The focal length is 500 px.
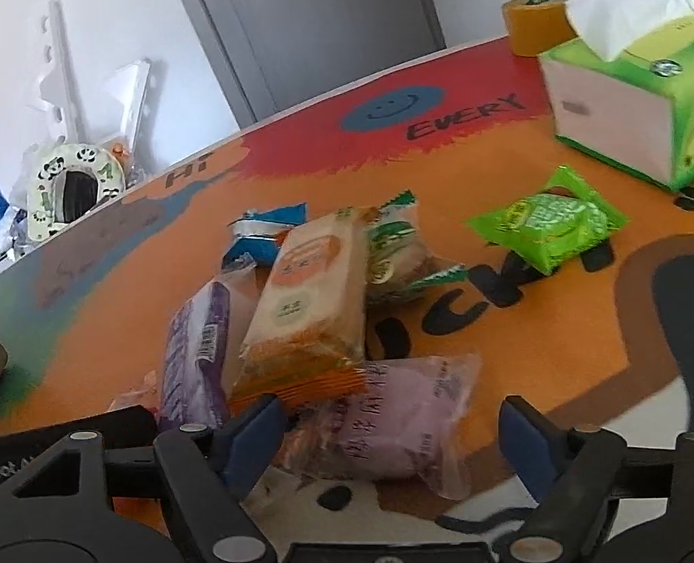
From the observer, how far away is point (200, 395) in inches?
6.74

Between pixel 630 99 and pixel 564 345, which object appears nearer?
pixel 564 345

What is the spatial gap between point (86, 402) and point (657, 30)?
0.377 meters

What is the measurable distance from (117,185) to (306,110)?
1.324 metres

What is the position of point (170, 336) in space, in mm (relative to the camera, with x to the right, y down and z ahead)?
(-84, 26, 232)

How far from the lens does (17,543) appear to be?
0.050m

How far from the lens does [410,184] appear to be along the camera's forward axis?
0.307 meters

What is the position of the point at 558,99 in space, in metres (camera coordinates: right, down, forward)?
(0.119, -0.105, 0.258)

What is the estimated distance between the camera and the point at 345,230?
20.6 cm

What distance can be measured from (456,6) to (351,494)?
1.740 metres

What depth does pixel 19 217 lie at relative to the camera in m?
1.571

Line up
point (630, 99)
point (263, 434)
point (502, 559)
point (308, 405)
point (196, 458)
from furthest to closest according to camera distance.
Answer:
1. point (630, 99)
2. point (308, 405)
3. point (263, 434)
4. point (196, 458)
5. point (502, 559)

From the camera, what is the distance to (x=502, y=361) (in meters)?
0.182

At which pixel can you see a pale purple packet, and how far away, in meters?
(394, 426), 0.150 meters

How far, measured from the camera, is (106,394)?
0.258m

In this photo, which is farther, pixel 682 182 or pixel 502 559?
pixel 682 182

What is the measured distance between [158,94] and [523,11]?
1647mm

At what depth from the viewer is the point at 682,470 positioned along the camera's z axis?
0.224 feet

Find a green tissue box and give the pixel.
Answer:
[672, 95]
